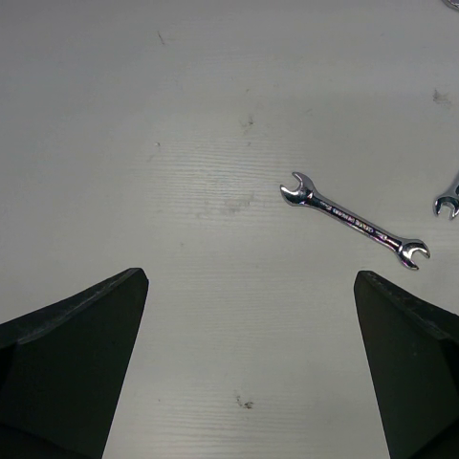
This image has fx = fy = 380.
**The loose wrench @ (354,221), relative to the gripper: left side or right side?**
right

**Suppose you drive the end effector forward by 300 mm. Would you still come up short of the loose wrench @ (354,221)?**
No

